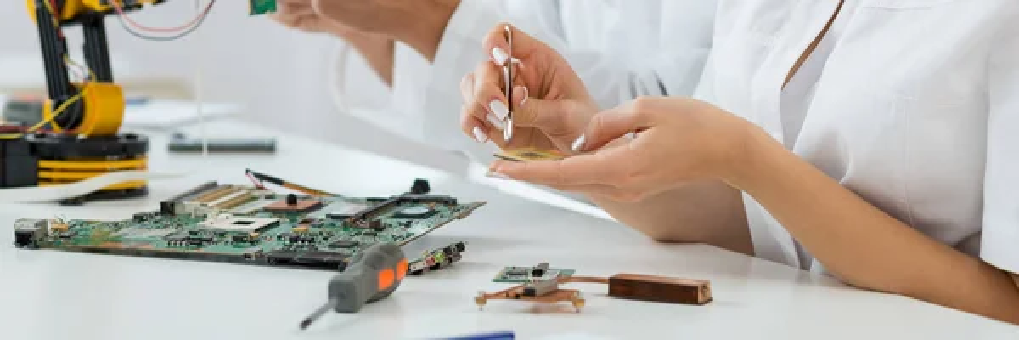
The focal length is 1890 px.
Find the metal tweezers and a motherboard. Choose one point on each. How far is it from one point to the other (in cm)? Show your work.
Metal tweezers: pixel (508, 85), depth ≈ 128.1 cm
Motherboard: pixel (252, 226), depth ≈ 125.7 cm
Offset across the image ≈ 19.5 cm
Depth offset = 128.1 − 125.7 = 2.4 cm
Straight-line distance = √(offset across the image² + depth offset²) = √(19.5² + 2.4²) = 19.6 cm
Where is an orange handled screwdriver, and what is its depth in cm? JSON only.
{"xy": [364, 281], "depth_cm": 108.3}
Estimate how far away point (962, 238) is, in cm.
122.0
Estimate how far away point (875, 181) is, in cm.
120.9
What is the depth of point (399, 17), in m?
1.520
